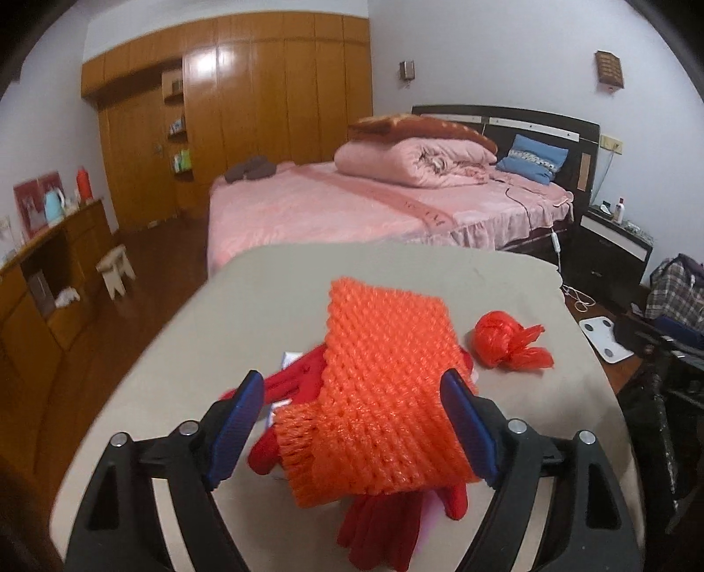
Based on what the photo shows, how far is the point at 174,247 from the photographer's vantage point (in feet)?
6.667

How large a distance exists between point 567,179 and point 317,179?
5.198 feet

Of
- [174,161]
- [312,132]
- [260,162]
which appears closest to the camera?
[260,162]

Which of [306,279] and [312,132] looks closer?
[306,279]

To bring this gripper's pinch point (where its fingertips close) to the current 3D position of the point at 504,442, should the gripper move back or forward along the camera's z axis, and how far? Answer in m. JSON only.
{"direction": "back", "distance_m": 0.067}

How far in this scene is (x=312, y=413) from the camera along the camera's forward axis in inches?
5.54

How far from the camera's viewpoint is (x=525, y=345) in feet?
0.689

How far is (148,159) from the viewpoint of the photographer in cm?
230.0

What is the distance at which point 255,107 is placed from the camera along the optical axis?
7.510 ft

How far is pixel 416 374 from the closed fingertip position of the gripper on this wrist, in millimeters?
40

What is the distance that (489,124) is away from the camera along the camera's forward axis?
159.9 centimetres

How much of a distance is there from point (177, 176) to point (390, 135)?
2775 millimetres

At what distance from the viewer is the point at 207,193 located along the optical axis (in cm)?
257.9

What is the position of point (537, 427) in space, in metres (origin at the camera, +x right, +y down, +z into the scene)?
(0.161, 0.111, 0.174)

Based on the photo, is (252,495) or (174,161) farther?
(174,161)

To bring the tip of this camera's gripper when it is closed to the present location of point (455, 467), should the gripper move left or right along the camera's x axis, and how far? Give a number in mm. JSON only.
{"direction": "right", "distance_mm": 49}

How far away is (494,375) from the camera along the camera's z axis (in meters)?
0.228

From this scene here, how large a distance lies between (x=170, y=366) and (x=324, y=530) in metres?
0.234

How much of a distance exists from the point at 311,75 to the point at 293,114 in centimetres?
56.8

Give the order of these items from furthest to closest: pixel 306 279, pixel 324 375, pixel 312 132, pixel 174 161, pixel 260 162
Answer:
pixel 312 132
pixel 174 161
pixel 260 162
pixel 306 279
pixel 324 375

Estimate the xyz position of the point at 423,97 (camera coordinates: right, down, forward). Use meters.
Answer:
(0.730, -2.063, 2.112)

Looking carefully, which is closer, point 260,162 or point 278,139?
point 260,162

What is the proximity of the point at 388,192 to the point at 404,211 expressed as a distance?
0.238 meters

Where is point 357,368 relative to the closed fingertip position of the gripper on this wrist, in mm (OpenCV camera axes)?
(3, 2, 11)

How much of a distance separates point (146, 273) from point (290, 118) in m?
2.272

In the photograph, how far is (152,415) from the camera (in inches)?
7.60

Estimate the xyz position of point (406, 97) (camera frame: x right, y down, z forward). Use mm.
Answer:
(598, -2225, 2312)
